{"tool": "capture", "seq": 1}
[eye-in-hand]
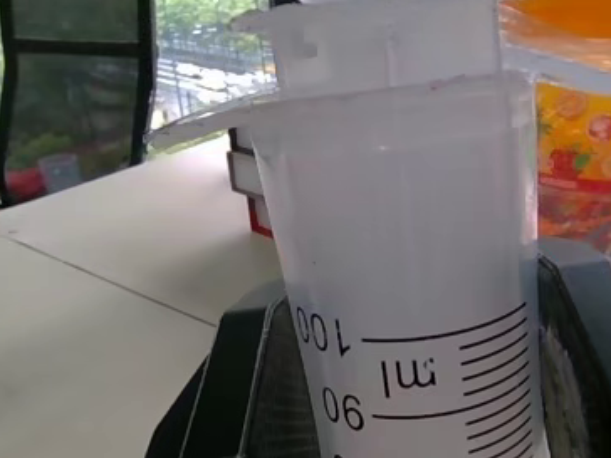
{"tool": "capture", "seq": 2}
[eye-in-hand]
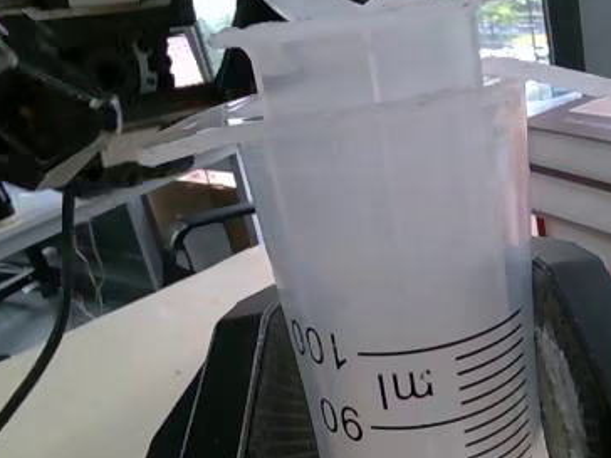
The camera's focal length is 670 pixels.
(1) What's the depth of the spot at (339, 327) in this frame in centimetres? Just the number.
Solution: 7.7
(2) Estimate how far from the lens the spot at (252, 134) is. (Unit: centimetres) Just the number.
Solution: 7.6
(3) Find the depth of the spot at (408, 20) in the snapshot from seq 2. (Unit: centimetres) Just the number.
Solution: 7.0
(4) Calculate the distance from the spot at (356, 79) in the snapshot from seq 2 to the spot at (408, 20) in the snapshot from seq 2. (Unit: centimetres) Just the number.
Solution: 0.8
